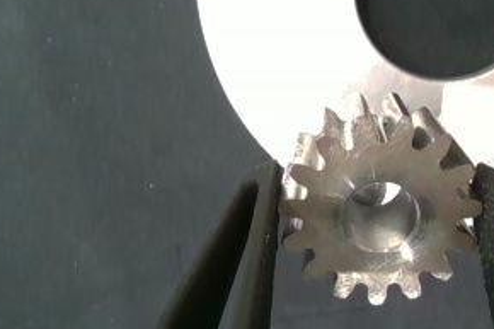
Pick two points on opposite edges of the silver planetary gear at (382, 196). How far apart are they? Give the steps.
True size ≈ 4.0 cm
Edges: (306, 254), (455, 143)
Size in the image = √((455 - 306)² + (254 - 143)²) = 186 px
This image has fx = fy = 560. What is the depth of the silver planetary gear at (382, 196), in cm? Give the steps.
Depth = focal length × true size / size in the image = 560 × 4.0 / 186 = 12.0 cm
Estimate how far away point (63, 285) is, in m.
0.198
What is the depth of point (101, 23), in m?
0.164
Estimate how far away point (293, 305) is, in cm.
19.3
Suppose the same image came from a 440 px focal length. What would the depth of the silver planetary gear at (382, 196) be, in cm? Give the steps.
Depth = focal length × true size / size in the image = 440 × 4.0 / 186 = 9.5 cm
